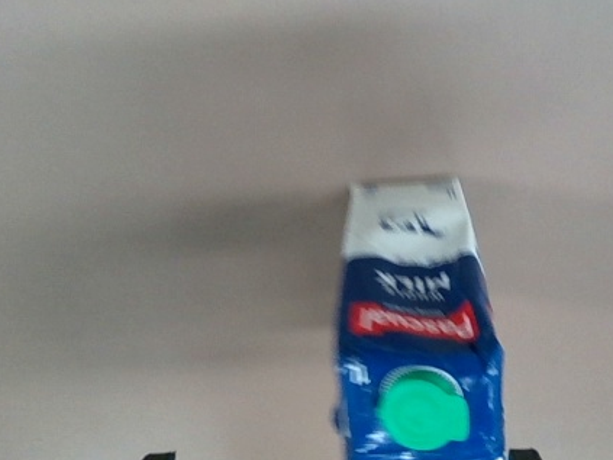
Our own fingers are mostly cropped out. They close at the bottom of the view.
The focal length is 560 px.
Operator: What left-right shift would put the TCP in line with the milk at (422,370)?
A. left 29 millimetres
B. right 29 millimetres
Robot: B
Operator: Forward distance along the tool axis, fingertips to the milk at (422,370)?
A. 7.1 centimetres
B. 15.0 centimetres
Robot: A
